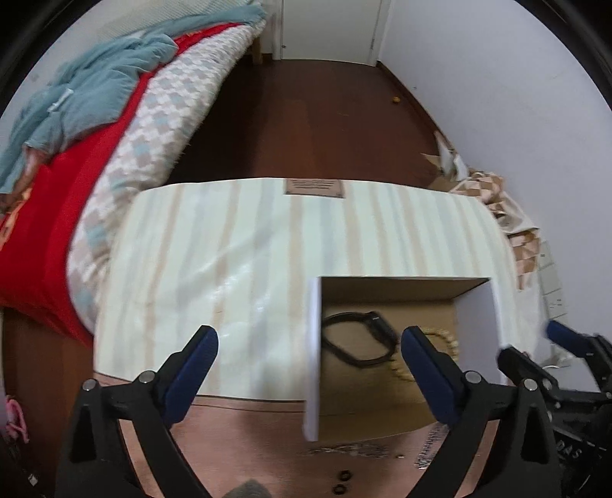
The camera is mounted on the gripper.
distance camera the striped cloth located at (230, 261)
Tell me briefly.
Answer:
Somewhere near 23.7 centimeters.
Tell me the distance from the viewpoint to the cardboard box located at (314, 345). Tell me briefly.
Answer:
Maybe 14.5 centimeters.
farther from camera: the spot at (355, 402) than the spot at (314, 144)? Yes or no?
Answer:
No.
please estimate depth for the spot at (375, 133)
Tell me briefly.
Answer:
Around 103.8 centimeters.
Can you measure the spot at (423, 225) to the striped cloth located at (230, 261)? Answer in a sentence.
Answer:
The distance is about 23.7 centimeters.
